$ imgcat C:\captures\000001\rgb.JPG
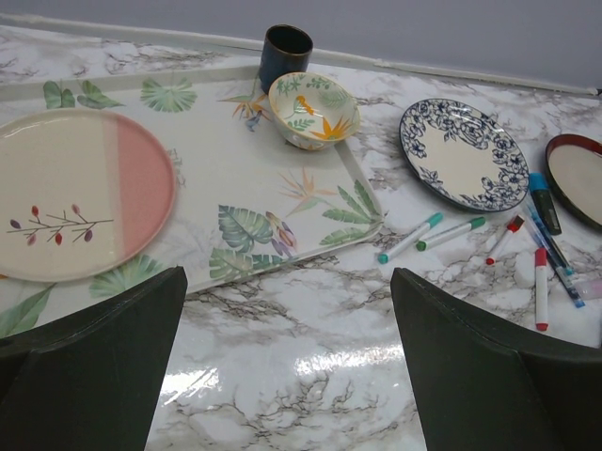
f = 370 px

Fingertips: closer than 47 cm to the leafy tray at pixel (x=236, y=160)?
yes
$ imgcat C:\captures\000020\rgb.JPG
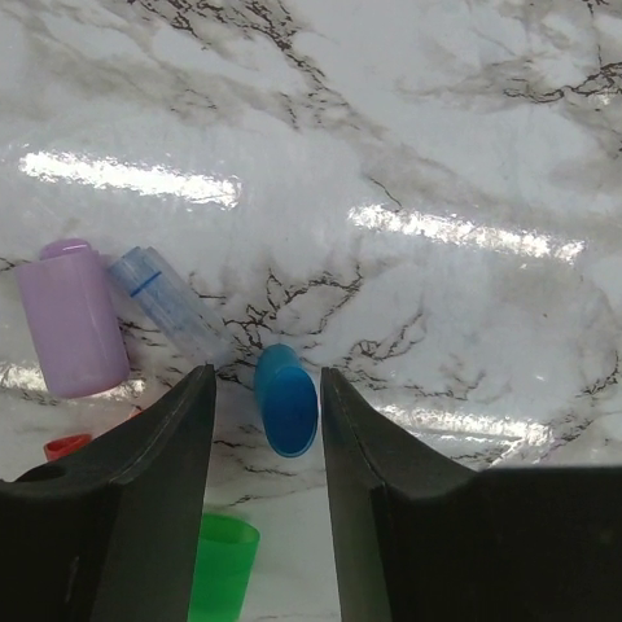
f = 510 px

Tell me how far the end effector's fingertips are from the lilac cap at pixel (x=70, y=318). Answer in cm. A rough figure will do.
6
